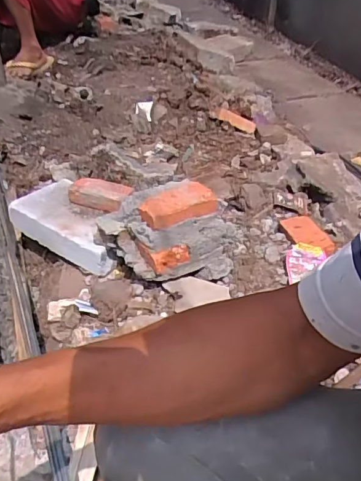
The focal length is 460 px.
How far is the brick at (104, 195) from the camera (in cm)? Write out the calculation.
Opposite edges: (70, 187), (123, 200)
Actual size ≈ 14.0 cm
Apparent size = √((123 - 70)² + (200 - 187)²) = 55 px
Distance from the camera = focal length · actual size / apparent size = 460 · 14.0 / 55 = 117.1 cm
